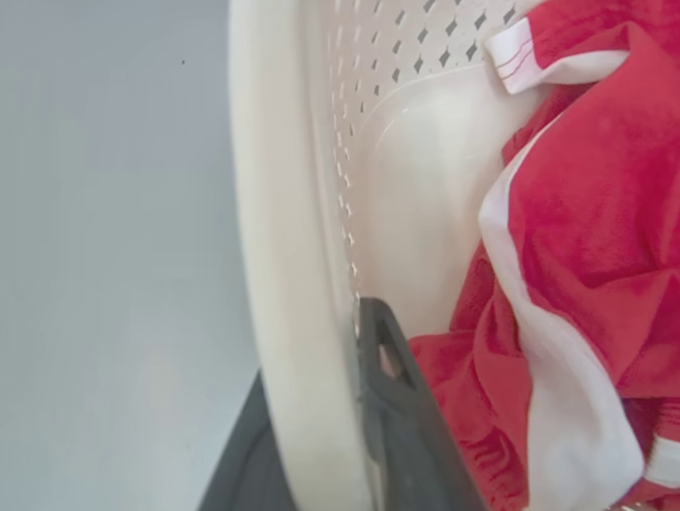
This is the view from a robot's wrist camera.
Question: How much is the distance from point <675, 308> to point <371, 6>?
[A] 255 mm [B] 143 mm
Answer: B

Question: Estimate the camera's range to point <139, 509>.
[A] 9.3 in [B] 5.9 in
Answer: A

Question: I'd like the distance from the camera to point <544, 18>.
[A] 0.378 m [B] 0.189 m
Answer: B

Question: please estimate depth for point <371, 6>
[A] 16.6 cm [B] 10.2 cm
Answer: A

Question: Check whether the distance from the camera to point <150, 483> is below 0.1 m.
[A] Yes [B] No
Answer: B

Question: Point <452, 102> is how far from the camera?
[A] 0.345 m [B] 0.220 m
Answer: B

